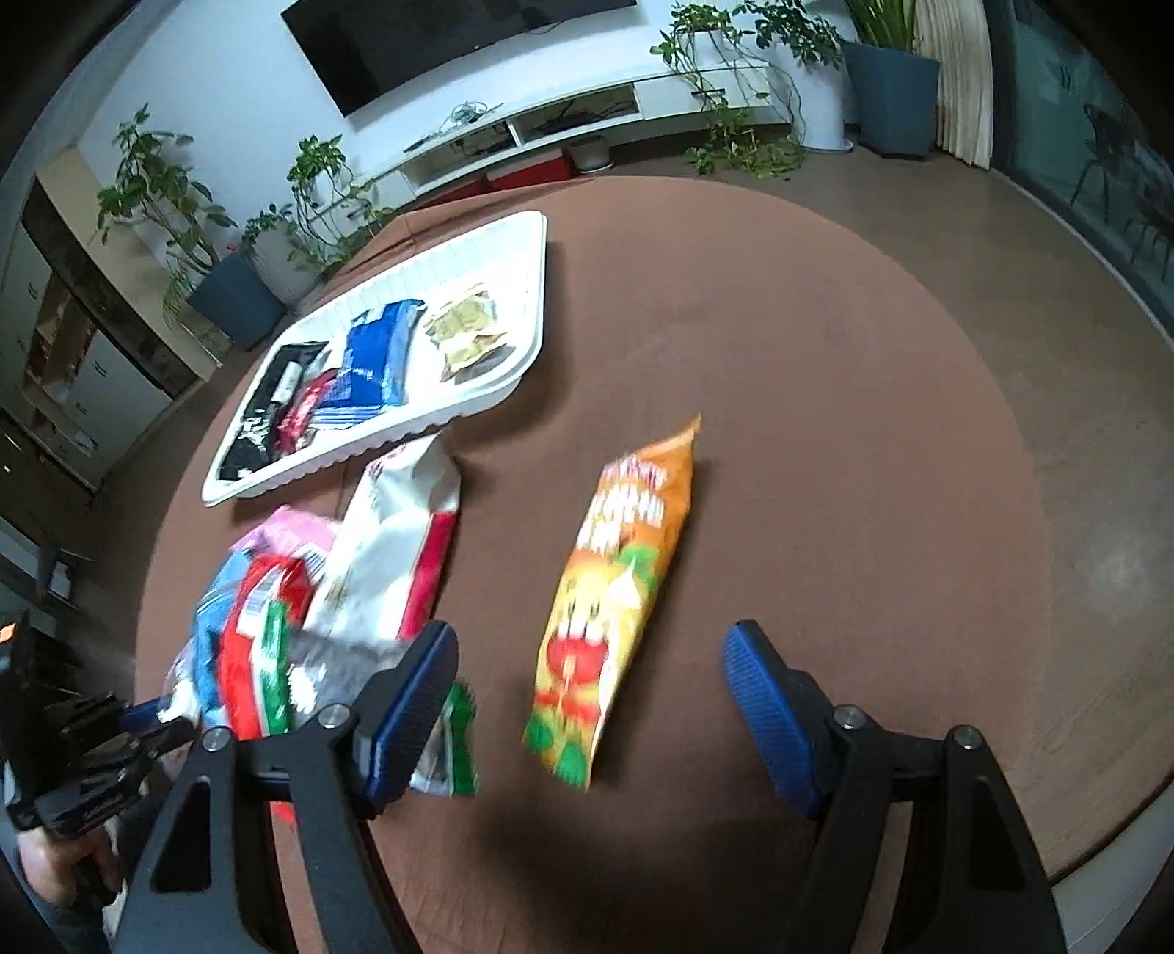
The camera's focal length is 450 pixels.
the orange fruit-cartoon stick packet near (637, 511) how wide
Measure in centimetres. About 2.7 centimetres across.
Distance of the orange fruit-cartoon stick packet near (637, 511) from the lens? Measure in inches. It's 5.1 inches away.
